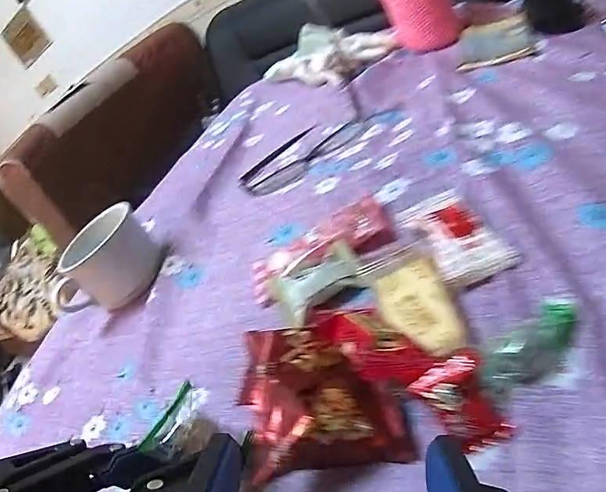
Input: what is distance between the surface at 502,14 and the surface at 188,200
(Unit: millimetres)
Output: About 428 mm
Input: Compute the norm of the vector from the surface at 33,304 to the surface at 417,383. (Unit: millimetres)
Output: About 1998 mm
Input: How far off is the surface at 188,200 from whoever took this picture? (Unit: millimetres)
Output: About 497 mm
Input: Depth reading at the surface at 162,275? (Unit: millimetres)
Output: About 390 mm
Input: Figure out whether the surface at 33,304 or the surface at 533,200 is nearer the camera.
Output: The surface at 533,200
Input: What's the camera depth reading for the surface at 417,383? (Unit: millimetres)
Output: About 176 mm
